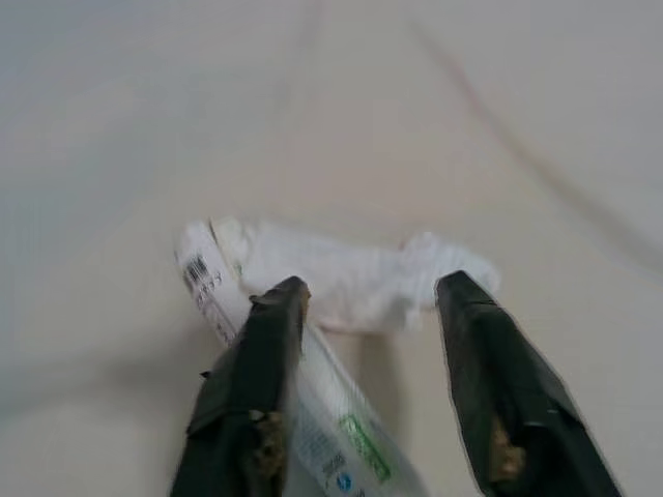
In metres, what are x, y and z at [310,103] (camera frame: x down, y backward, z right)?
(-0.073, -0.219, -0.011)

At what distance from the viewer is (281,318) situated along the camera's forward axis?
0.082 m

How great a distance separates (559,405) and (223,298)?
12.0 cm

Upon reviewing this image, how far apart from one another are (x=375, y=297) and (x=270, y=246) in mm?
47

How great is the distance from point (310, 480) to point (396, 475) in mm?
26

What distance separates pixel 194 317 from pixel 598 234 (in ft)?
0.549

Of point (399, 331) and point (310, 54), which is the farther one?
point (310, 54)

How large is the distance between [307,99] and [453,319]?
163 millimetres

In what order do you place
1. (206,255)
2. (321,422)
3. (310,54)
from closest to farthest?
(321,422) → (206,255) → (310,54)

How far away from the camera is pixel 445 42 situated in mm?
246

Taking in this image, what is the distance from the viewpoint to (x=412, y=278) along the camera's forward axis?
0.510 ft

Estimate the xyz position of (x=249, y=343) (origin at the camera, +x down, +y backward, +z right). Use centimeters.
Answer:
(1.8, -7.5, -1.5)

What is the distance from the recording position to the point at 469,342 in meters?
0.078

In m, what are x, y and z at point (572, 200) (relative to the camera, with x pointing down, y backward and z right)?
(-0.019, -0.183, 0.107)

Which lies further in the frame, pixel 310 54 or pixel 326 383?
pixel 310 54

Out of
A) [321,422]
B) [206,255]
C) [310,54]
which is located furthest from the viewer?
[310,54]

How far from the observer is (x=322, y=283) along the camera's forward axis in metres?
0.157

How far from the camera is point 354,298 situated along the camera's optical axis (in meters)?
0.153

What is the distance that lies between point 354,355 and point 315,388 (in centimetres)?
1.8

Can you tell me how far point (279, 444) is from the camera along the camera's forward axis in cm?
6.7

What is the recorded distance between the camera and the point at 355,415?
13.4 centimetres

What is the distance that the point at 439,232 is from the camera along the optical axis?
0.558 feet

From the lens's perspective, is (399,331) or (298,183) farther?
(298,183)
